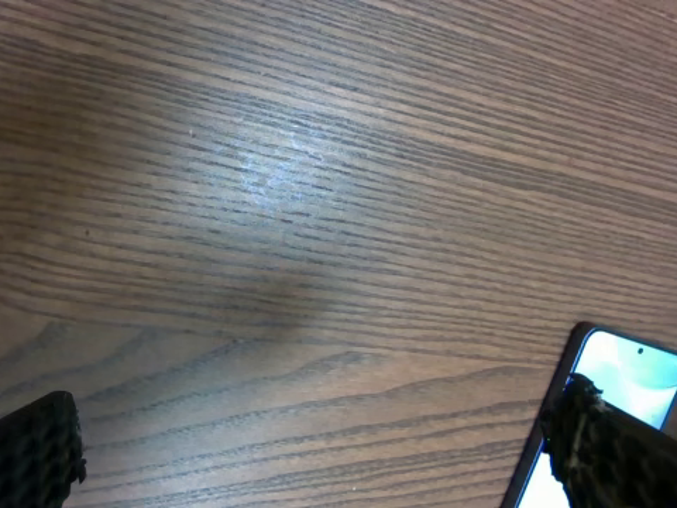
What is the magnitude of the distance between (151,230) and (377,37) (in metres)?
0.110

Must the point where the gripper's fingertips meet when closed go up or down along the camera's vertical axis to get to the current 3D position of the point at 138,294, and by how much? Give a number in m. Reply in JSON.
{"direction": "up", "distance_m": 0.019}

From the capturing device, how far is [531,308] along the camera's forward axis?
22.3 cm

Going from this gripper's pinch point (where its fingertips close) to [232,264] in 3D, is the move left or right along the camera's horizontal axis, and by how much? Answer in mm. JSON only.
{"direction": "left", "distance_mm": 32}

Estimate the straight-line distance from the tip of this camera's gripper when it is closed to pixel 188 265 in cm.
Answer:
8.9

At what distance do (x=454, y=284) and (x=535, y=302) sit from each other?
4.6 centimetres

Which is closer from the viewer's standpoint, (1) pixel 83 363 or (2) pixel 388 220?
(1) pixel 83 363

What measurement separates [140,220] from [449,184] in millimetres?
123

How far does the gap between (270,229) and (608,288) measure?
175 mm

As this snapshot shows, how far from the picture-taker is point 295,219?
17.5 cm

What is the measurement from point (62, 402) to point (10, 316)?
0.085 meters

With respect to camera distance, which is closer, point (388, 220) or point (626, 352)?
point (388, 220)

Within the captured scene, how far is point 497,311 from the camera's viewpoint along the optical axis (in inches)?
8.52

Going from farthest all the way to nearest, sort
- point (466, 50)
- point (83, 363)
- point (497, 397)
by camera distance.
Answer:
point (497, 397), point (466, 50), point (83, 363)

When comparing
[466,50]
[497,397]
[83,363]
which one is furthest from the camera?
[497,397]

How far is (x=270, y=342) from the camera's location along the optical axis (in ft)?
0.593

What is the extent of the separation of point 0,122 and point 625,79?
25.4 cm

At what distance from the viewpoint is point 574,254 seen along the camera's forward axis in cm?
22.6

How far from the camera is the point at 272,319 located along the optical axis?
17.9 centimetres

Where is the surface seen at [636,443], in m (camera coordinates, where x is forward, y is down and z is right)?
(0.072, 0.029, 0.045)

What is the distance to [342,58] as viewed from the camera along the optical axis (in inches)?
6.71

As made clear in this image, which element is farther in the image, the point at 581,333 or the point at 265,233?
the point at 581,333

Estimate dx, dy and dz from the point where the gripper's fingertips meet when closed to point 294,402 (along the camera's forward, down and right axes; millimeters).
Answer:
(94, 28, -10)

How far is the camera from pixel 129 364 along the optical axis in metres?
0.163

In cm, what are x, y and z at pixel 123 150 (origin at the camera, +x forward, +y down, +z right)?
(15.0, -3.5, -7.3)

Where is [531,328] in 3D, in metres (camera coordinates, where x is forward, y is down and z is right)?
(0.225, 0.035, 0.091)

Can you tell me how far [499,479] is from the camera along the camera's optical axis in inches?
9.32
